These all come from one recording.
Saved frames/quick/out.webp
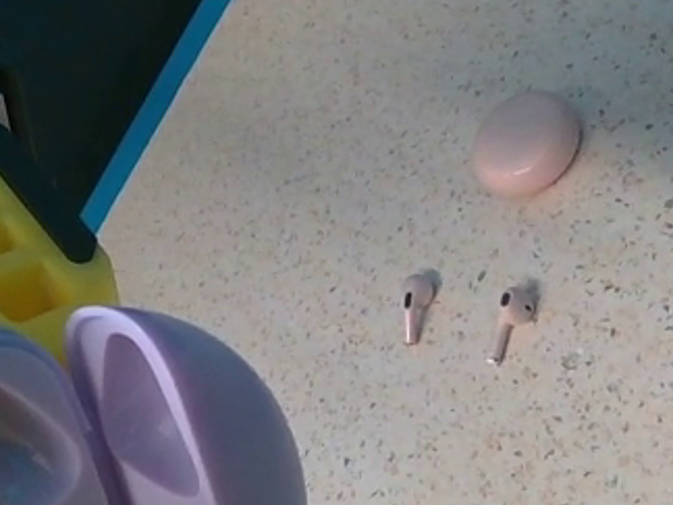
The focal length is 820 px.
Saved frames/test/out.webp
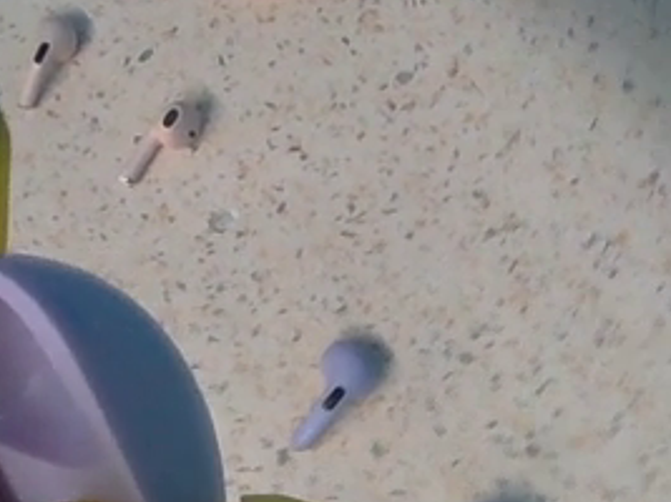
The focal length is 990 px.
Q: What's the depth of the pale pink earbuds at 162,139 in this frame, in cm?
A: I'd estimate 30.4 cm.
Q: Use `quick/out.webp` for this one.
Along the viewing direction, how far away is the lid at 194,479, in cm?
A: That's 8.3 cm.
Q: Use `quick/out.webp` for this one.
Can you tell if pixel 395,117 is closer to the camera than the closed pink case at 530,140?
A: no
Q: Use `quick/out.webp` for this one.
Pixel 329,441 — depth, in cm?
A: It's about 38.7 cm away.
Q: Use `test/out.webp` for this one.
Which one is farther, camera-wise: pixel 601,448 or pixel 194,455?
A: Pixel 601,448 is farther.
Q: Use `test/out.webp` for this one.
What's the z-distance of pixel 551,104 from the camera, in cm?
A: Approximately 29.5 cm.
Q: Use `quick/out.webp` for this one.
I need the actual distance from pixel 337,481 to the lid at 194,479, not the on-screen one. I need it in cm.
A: Straight line: 30.1 cm.
